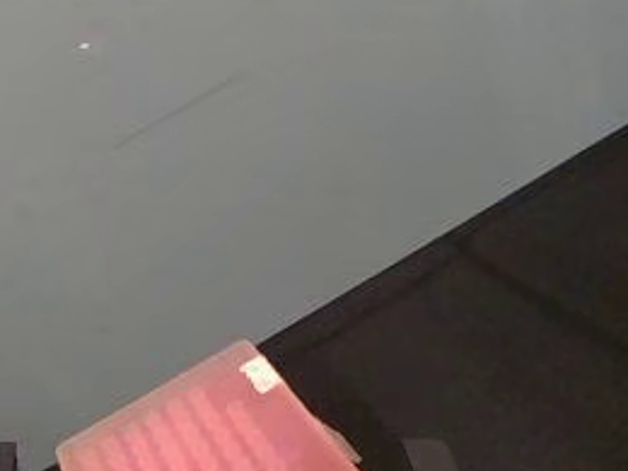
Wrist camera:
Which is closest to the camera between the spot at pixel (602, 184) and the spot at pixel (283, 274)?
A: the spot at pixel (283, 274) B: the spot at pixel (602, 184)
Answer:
B: the spot at pixel (602, 184)
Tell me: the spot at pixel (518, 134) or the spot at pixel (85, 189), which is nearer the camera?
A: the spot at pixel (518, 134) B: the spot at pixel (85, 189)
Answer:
B: the spot at pixel (85, 189)
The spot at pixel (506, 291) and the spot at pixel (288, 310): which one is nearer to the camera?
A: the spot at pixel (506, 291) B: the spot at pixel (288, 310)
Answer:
A: the spot at pixel (506, 291)
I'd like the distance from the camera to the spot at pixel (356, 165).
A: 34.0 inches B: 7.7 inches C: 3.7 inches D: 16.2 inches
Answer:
A: 34.0 inches
